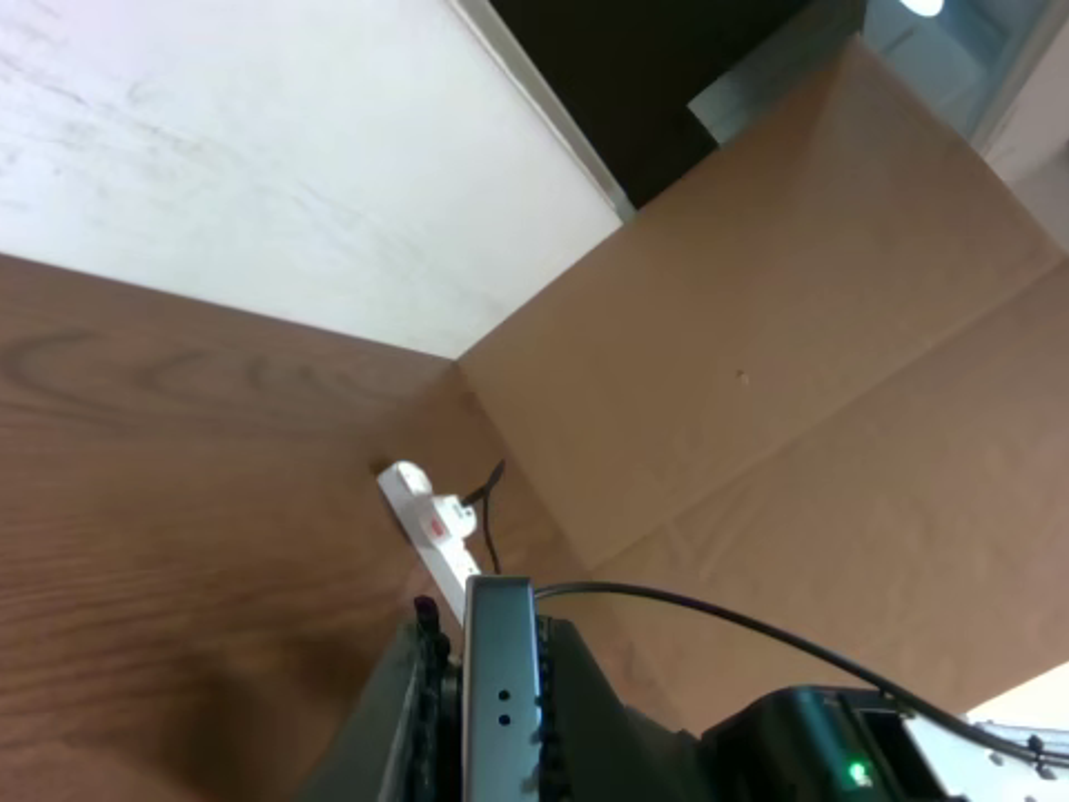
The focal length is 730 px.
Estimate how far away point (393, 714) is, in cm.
6.8
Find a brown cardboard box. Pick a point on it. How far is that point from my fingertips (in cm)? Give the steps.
Where the fingertips would meet: pixel (501, 658), depth ≈ 9.5 cm
Brown cardboard box: pixel (847, 422), depth ≈ 96.7 cm
Ahead = object depth − fingertip depth = 96.7 − 9.5 = 87.2 cm
Right of the fingertips ≈ 45.5 cm
Down from the fingertips ≈ -0.7 cm
Straight-line distance = √(ahead² + right² + down²) = √(87.2² + 45.5² + (-0.7)²) = 98.4 cm
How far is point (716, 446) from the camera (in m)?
1.034
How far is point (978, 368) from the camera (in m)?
0.909
